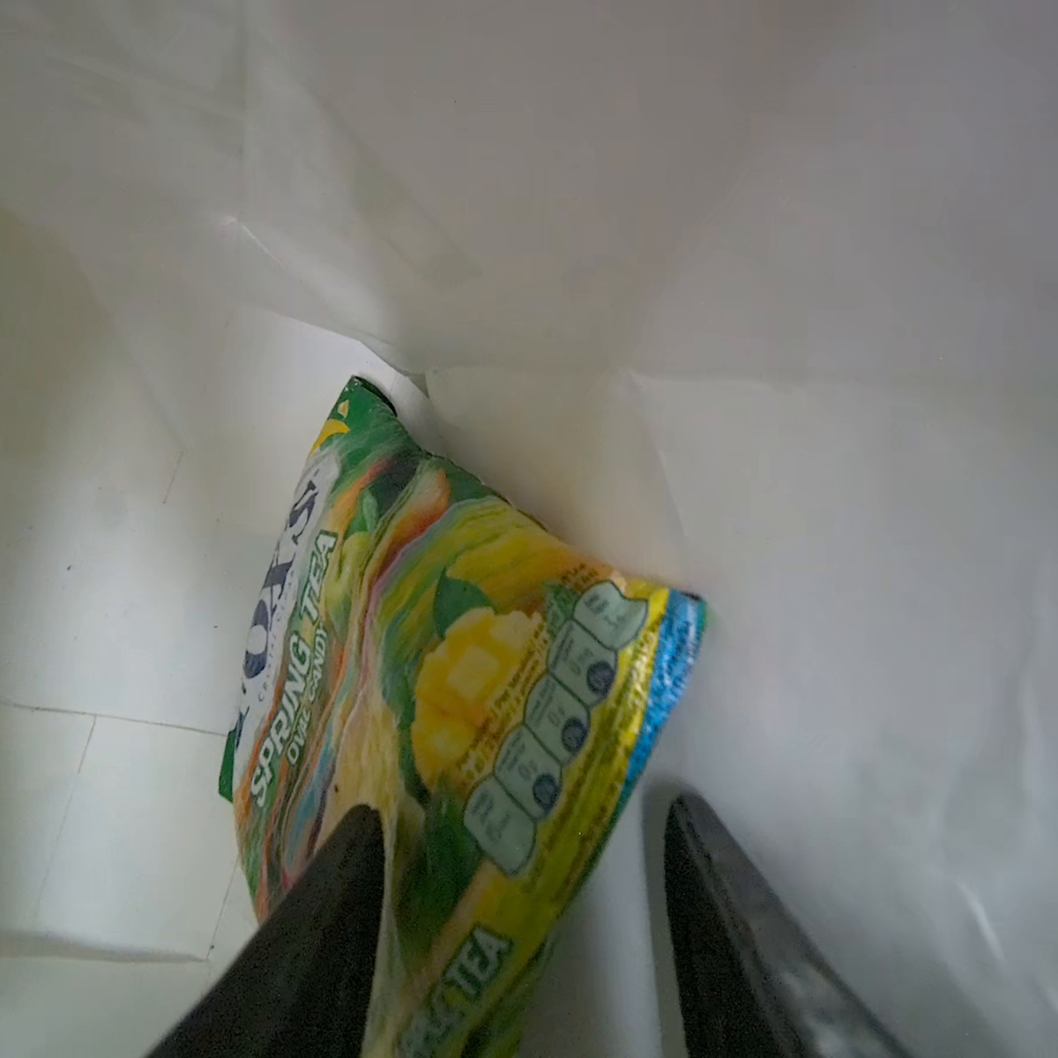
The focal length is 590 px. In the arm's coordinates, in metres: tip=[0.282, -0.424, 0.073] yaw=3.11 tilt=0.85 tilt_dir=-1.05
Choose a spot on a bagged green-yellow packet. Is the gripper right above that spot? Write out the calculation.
Bagged green-yellow packet: pixel (474, 614)
Spot straight below the gripper: (519, 843)
Error right in the image ≈ -0.004 m
Error up in the image ≈ 0.034 m
Image right, in the arm's axes = (cos(yaw), sin(yaw)) = (cos(3.11), sin(3.11)) = (-1.000, 0.032)
Image up, in the arm's axes = (-sin(yaw), cos(yaw)) = (-0.032, -1.000)
Move = error right · image right + error up · image up = -0.004 · (-1.000, 0.032) + 0.034 · (-0.032, -1.000) = (0.003, -0.034) m
Goal = tip + move = (0.282, -0.424) + (0.003, -0.034) = (0.285, -0.458) m
Length of the move = √(0.003² + (-0.034)²) = 0.034 m
Lined up (within 0.02 m)? 0.034 ≥ 0.02, so no
